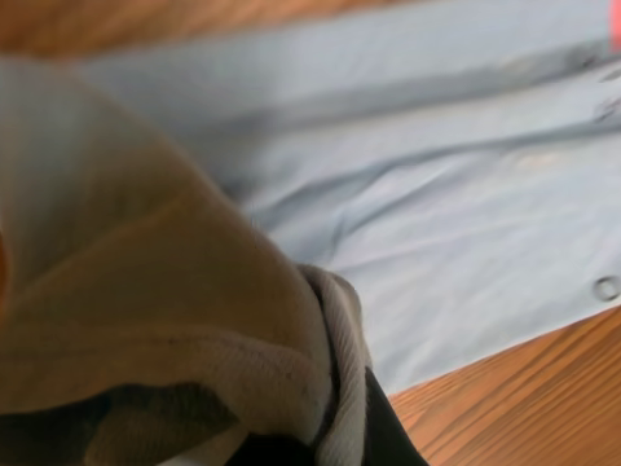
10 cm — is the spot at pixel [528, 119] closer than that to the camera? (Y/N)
N.
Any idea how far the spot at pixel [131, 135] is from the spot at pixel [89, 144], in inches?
0.6 in.
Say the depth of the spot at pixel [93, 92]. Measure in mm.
161 mm.
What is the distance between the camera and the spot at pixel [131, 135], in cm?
16.2 cm.
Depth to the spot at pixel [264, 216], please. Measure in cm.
18.5 cm.
